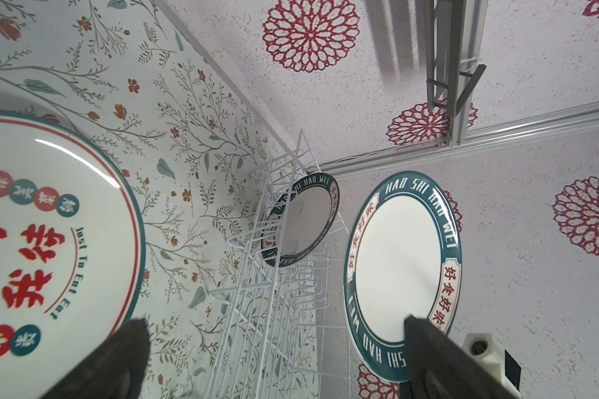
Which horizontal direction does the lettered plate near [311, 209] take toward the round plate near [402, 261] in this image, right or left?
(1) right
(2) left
1
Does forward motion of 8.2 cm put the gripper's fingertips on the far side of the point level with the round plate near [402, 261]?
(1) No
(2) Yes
1
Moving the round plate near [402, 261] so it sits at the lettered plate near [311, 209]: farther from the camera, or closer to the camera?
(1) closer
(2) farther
2
